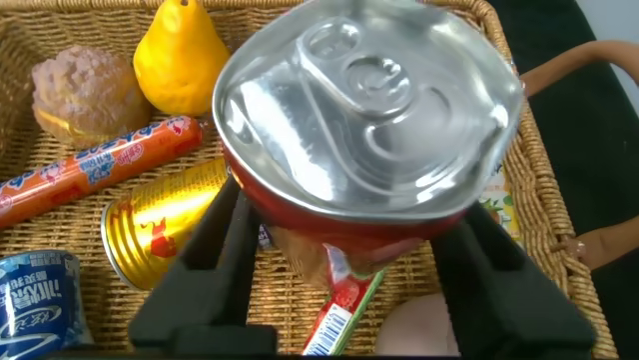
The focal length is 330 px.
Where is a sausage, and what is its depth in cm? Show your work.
Pixel: (103, 165)
Edge pixels: (90, 148), (104, 186)
Size in pixels = √((104 − 90)² + (186 − 148)²) = 40 px
True size ≈ 2.9 cm
Depth = focal length × true size / size in pixels = 330 × 2.9 / 40 = 23.9 cm
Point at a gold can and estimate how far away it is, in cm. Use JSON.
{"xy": [150, 221], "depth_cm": 19.4}
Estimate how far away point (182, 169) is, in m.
0.26
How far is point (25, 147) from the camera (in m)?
0.27
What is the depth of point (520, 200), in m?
0.20
